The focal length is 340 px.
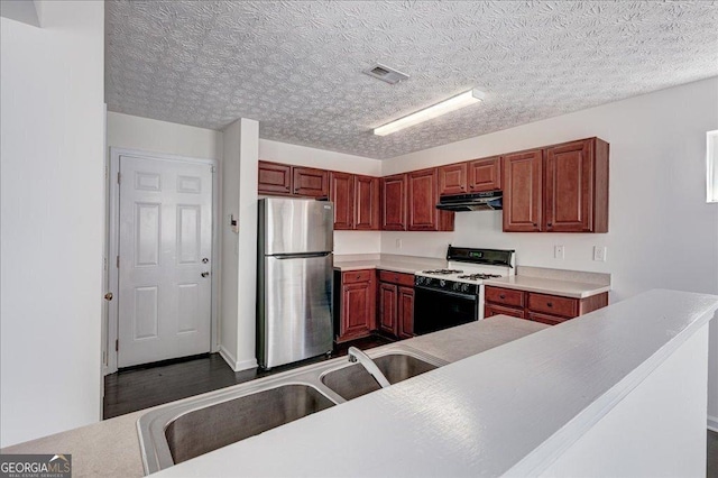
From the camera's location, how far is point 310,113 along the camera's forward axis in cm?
310

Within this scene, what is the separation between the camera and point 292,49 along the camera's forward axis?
200cm

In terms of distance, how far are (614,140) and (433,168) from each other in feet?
5.67

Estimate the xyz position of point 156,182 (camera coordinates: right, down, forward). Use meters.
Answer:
(-2.04, -0.57, 3.42)

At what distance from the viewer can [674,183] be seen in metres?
2.54

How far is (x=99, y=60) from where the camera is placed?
1301mm

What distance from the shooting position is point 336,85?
8.17ft

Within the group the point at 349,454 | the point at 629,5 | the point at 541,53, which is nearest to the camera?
the point at 349,454

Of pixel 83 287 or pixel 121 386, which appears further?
pixel 121 386

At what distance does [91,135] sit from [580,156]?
126 inches

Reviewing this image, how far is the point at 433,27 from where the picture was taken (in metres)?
1.77

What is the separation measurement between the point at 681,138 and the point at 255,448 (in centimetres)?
340

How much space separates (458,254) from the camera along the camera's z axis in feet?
13.2

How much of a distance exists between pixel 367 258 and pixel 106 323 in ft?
10.3

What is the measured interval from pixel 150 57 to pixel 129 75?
390 mm

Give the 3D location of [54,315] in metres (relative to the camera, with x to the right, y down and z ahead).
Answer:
(-1.10, 0.28, 1.22)

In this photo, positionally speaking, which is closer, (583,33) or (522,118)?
(583,33)

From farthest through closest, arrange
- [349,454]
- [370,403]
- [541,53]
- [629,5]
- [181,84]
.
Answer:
1. [181,84]
2. [541,53]
3. [629,5]
4. [370,403]
5. [349,454]

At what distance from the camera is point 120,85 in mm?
2527

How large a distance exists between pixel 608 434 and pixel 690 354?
85 cm

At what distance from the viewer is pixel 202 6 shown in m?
1.62

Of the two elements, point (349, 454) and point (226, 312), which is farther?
point (226, 312)

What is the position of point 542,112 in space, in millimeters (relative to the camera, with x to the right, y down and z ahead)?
(1664, -1145, 3078)
